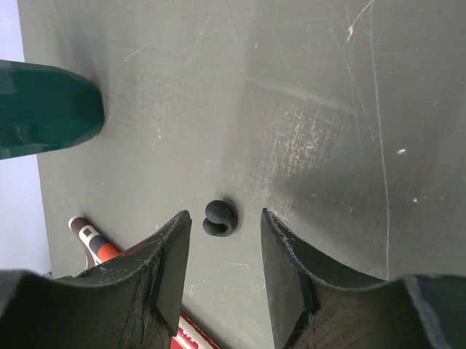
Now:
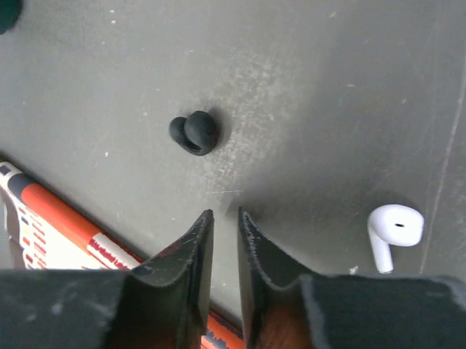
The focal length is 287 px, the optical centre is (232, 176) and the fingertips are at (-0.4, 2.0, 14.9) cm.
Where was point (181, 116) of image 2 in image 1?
[205, 204]
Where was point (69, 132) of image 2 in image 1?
[132, 208]
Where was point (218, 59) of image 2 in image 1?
[226, 168]
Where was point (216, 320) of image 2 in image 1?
out of view
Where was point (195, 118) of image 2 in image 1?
[213, 204]
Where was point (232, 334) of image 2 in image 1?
out of view
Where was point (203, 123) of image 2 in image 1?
[218, 208]
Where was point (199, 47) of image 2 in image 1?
[214, 159]
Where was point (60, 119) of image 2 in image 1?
[125, 198]
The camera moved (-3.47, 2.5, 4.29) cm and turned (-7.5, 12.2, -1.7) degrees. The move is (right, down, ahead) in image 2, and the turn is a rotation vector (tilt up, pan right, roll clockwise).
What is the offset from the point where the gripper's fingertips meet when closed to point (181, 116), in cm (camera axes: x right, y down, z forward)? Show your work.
Same point in image 1: (205, 204)
Lens distortion: small
Without the rotation = (205, 204) rotated by (7.5, -12.2, 1.7) degrees = (141, 165)
Parallax in y = 165 - 116 = 49 px
Pixels from centre = 165 - 176 = -11 px
Depth = (focal length · move down - pixels from centre · move ahead) / parallax = (287 · 2.5 - (-11) · 4.29) / 49 = (717.5 - (-47.19)) / 49 = 764.69 / 49 = 15.6 cm
Right of the camera = (x - centre x) · depth / focal length = (181 - 232) · 15.6 / 287 = -2.8 cm
Down from the camera = (y - centre y) · depth / focal length = (116 - 176) · 15.6 / 287 = -3.3 cm
From the fingertips = (right, down, depth) - fingertips = (-2.8, -3.3, 15.6) - (-0.4, 2.0, 14.9) = (-2.4, -5.3, 0.7) cm
Between the fingers? no
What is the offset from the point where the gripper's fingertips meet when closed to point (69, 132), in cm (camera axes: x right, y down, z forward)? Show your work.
Same point in image 1: (132, 208)
Lens distortion: small
Without the rotation = (132, 208) rotated by (7.5, -12.2, 1.7) degrees = (57, 167)
Parallax in y = 167 - 132 = 35 px
Pixels from centre = 167 - 176 = -9 px
Depth = (focal length · move down - pixels from centre · move ahead) / parallax = (287 · 2.5 - (-9) · 4.29) / 35 = (717.5 - (-38.61)) / 35 = 756.11 / 35 = 21.6 cm
Right of the camera ≈ -12.5 cm
Down from the camera ≈ -3.4 cm
From the fingertips = (right, down, depth) - fingertips = (-12.5, -3.4, 21.6) - (-0.4, 2.0, 14.9) = (-12.1, -5.4, 6.7) cm
Between the fingers? no
